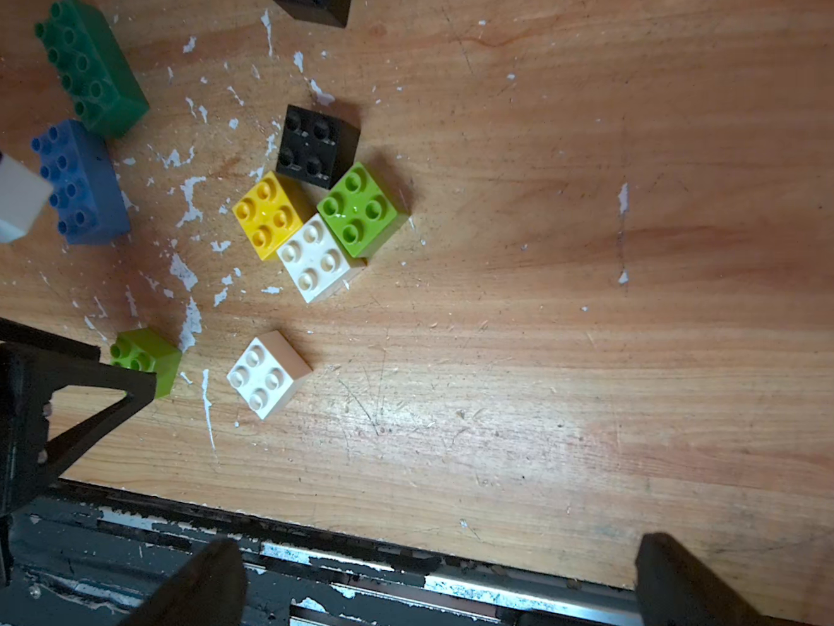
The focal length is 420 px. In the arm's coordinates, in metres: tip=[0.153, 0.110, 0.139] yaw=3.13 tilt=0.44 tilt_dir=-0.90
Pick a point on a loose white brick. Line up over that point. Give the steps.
Loose white brick: at (266, 374)
Spot straight below the gripper: (513, 389)
Error right in the picture ~ -0.138 m
Error up in the picture ~ 0.000 m
Picture right, in the arm's axes = (cos(yaw), sin(yaw)) = (cos(3.13), sin(3.13)) = (-1.000, 0.012)
Picture up, in the arm's axes = (-sin(yaw), cos(yaw)) = (-0.012, -1.000)
Move = error right * picture right + error up * picture up = -0.138 * (-1.000, 0.012) + 0.000 * (-0.012, -1.000) = (0.138, -0.002) m
New position = tip + move = (0.153, 0.110) + (0.138, -0.002) = (0.291, 0.108) m
Distance to move = sqrt(0.138**2 + (-0.002)**2) = 0.138 m
Lined up before moving (within 0.02 m)? 0.138 >= 0.02, so no
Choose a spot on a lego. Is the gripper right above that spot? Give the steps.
Lego: at (315, 255)
Spot straight below the gripper: (513, 389)
Error right in the picture ~ -0.102 m
Error up in the picture ~ 0.063 m
Picture right, in the arm's axes = (cos(yaw), sin(yaw)) = (cos(3.13), sin(3.13)) = (-1.000, 0.012)
Picture up, in the arm's axes = (-sin(yaw), cos(yaw)) = (-0.012, -1.000)
Move = error right * picture right + error up * picture up = -0.102 * (-1.000, 0.012) + 0.063 * (-0.012, -1.000) = (0.101, -0.064) m
New position = tip + move = (0.153, 0.110) + (0.101, -0.064) = (0.254, 0.046) m
Distance to move = sqrt(0.101**2 + (-0.064)**2) = 0.120 m
Lined up (within 0.02 m)? 0.120 >= 0.02, so no
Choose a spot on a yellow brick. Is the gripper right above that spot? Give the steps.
Yellow brick: at (266, 216)
Spot straight below the gripper: (513, 389)
Error right in the picture ~ -0.131 m
Error up in the picture ~ 0.081 m
Picture right, in the arm's axes = (cos(yaw), sin(yaw)) = (cos(3.13), sin(3.13)) = (-1.000, 0.012)
Picture up, in the arm's axes = (-sin(yaw), cos(yaw)) = (-0.012, -1.000)
Move = error right * picture right + error up * picture up = -0.131 * (-1.000, 0.012) + 0.081 * (-0.012, -1.000) = (0.130, -0.083) m
New position = tip + move = (0.153, 0.110) + (0.130, -0.083) = (0.283, 0.027) m
Distance to move = sqrt(0.130**2 + (-0.083)**2) = 0.154 m
Lined up (within 0.02 m)? 0.154 >= 0.02, so no
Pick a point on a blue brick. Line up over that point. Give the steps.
Blue brick: at (81, 182)
Spot straight below the gripper: (513, 389)
Error right in the picture ~ -0.255 m
Error up in the picture ~ 0.102 m
Picture right, in the arm's axes = (cos(yaw), sin(yaw)) = (cos(3.13), sin(3.13)) = (-1.000, 0.012)
Picture up, in the arm's axes = (-sin(yaw), cos(yaw)) = (-0.012, -1.000)
Move = error right * picture right + error up * picture up = -0.255 * (-1.000, 0.012) + 0.102 * (-0.012, -1.000) = (0.254, -0.105) m
New position = tip + move = (0.153, 0.110) + (0.254, -0.105) = (0.407, 0.005) m
Distance to move = sqrt(0.254**2 + (-0.105)**2) = 0.275 m
Lined up before moving (within 0.02 m)? 0.275 >= 0.02, so no
